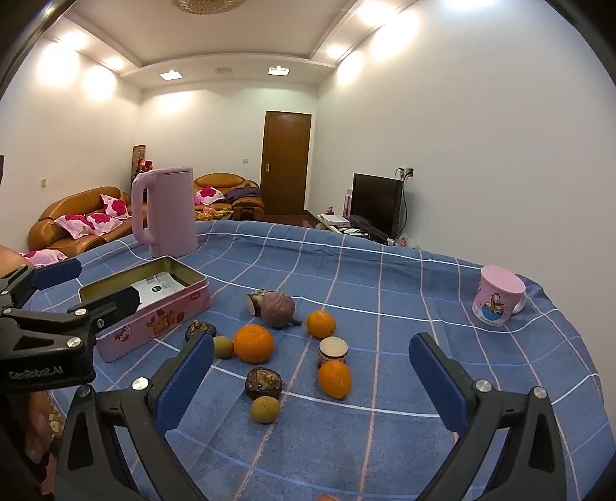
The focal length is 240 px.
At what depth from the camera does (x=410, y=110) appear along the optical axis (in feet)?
4.781

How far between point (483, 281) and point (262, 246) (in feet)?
1.566

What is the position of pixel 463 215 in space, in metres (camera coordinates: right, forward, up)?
(0.888, 1.147, 0.287)

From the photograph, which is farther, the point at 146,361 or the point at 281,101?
the point at 281,101

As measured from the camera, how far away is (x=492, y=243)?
94.8 centimetres

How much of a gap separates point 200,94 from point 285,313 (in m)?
4.842

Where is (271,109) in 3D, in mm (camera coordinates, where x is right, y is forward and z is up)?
(-743, 3727, 2942)

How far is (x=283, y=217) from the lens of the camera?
4.373 metres

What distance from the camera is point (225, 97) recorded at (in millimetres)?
3398

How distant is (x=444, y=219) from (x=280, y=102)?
12.980 feet

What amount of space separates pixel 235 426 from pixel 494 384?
31.0cm

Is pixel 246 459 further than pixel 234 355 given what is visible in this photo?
No

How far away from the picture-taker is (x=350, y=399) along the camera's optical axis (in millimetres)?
211

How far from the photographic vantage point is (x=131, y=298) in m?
0.112

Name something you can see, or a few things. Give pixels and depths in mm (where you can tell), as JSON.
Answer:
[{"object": "pink cartoon mug", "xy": [498, 296], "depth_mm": 312}, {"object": "pink kettle", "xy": [164, 211], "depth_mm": 462}, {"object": "purple round fruit", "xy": [277, 304], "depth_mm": 300}, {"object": "open pink tin", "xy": [154, 300]}]

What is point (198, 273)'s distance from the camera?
34.3 cm

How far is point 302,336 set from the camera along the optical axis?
303mm

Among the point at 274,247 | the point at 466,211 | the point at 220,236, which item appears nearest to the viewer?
the point at 274,247
